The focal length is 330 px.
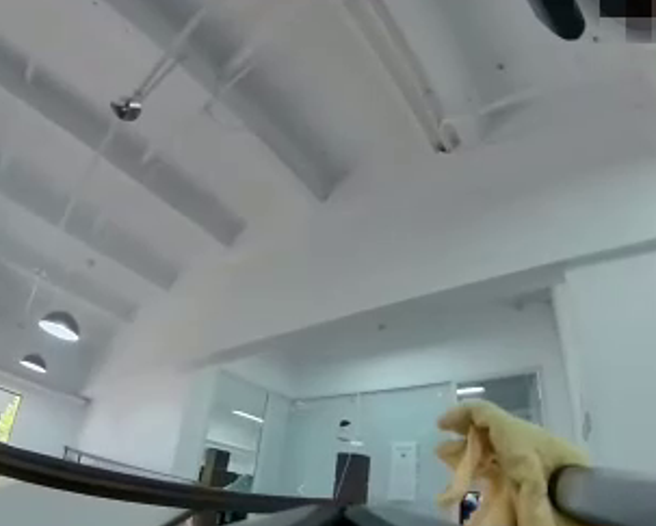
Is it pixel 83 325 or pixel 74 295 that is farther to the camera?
pixel 83 325

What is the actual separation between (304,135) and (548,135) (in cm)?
197.5

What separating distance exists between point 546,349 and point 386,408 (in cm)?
204.9

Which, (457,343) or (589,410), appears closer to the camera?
(589,410)

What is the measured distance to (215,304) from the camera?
3.596 m

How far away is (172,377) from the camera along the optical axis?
153.07 inches

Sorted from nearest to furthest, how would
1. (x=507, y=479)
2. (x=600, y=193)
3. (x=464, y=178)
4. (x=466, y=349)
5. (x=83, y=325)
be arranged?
(x=507, y=479), (x=600, y=193), (x=464, y=178), (x=466, y=349), (x=83, y=325)

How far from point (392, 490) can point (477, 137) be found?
3.672 m

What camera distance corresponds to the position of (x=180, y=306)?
4.195m

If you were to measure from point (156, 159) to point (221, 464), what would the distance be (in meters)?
3.127

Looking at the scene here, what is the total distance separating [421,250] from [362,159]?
1.322m

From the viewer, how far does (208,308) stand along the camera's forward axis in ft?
11.960

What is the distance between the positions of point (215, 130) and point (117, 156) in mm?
1154

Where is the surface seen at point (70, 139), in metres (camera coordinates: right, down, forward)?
(-2.639, -1.427, 2.976)

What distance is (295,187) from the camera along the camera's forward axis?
3.233 metres

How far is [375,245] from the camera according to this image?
2472 millimetres

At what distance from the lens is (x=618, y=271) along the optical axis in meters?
1.351

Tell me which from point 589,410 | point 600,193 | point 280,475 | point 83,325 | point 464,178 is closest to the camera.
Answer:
point 589,410

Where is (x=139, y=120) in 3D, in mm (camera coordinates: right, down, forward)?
(-1787, -1456, 2964)

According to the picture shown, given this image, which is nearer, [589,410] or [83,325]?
[589,410]

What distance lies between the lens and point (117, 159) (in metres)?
3.184

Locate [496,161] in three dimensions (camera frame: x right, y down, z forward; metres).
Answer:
(1.185, -0.772, 2.233)

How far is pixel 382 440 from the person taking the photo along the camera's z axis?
11.675ft
